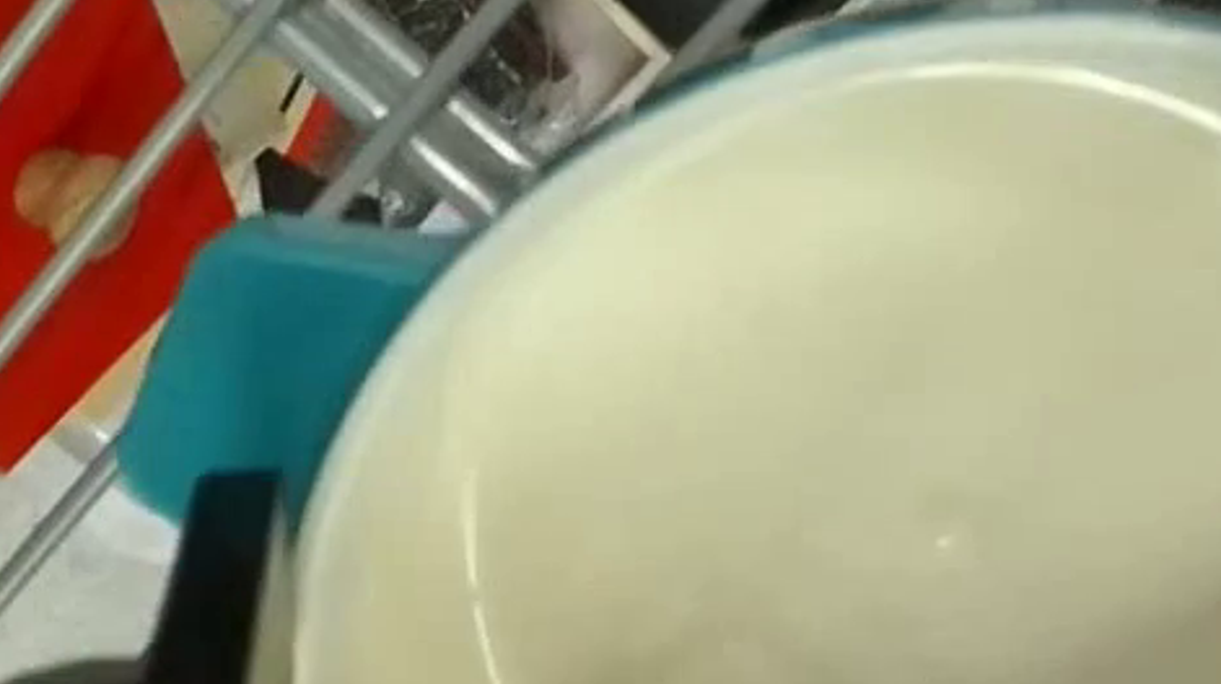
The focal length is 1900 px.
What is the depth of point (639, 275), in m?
0.17
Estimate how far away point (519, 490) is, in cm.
17.7
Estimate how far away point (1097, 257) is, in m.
0.17
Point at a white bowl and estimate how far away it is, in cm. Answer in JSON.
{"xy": [965, 462], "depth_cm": 18.0}
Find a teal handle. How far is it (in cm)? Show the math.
Location: (257, 345)
Edges: (163, 520), (349, 224)
Size in the image = sqrt((349 - 163)**2 + (520 - 224)**2) = 350 px
True size ~ 3.1 cm
Distance from the camera = focal length * true size / size in the image = 1900 * 3.1 / 350 = 16.8 cm
